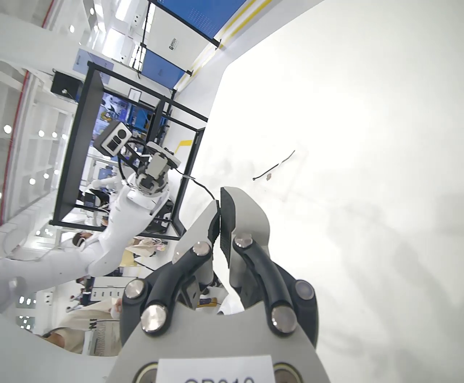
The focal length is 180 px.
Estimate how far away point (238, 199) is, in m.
0.103
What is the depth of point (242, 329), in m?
0.058
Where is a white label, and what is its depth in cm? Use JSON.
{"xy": [242, 369], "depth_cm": 5.0}
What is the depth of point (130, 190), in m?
0.444
